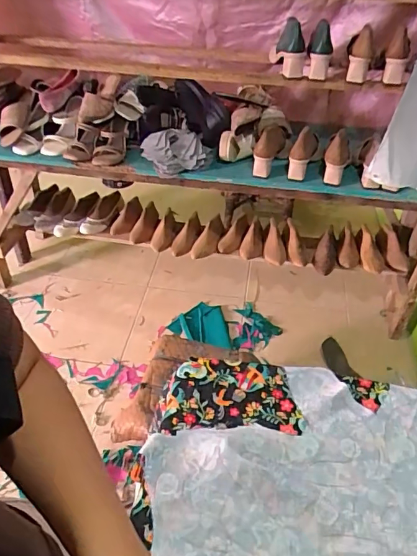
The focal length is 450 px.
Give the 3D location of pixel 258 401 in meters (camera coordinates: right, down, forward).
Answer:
(0.071, 0.176, 0.637)

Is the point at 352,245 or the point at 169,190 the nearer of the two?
the point at 352,245

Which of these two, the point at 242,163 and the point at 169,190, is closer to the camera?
the point at 242,163

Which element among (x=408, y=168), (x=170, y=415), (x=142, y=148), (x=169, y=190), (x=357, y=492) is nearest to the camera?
(x=357, y=492)

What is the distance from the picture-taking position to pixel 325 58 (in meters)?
1.15

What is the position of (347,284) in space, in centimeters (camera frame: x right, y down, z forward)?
(53.1, 2.6, 171.4)

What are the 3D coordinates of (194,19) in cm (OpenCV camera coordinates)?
(-4.1, -77.3, 134.9)

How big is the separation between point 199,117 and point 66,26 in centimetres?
52.4

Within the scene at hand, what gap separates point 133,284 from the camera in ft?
6.23

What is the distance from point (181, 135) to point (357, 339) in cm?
101.1

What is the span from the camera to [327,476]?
0.56 m

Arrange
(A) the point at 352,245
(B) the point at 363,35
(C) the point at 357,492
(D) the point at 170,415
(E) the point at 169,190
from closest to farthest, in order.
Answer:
(C) the point at 357,492 < (D) the point at 170,415 < (B) the point at 363,35 < (A) the point at 352,245 < (E) the point at 169,190

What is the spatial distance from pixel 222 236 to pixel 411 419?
109.2 centimetres

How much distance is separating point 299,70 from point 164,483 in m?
1.08

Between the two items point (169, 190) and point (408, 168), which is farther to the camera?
point (169, 190)

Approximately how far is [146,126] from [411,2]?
76.3 cm

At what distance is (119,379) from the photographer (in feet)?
4.81

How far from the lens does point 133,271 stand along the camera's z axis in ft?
6.26

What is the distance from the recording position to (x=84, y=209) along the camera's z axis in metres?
1.74

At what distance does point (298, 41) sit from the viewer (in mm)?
1176

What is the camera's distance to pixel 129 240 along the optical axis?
5.398 feet

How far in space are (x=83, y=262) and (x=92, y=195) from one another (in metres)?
0.33

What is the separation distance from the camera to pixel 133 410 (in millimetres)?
1105
